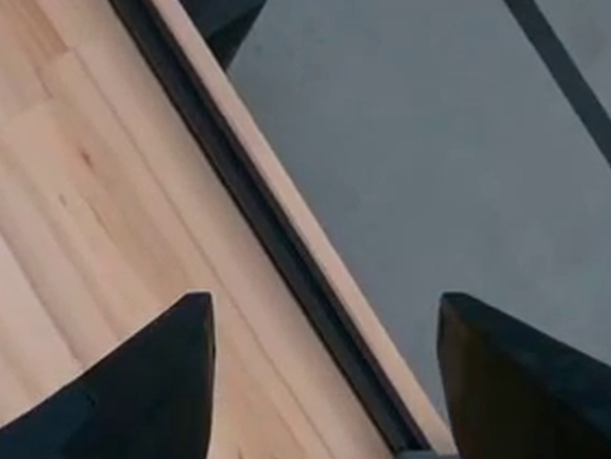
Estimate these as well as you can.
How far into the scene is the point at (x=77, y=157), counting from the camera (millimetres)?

It's about 428 mm away.

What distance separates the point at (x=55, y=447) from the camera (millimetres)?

I'd estimate 61 mm.

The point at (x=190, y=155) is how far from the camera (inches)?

It's about 17.7 in away.

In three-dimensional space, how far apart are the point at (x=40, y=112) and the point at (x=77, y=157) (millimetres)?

The distance is about 36 mm.

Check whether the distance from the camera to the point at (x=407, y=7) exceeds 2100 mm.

no

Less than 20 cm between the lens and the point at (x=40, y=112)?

no

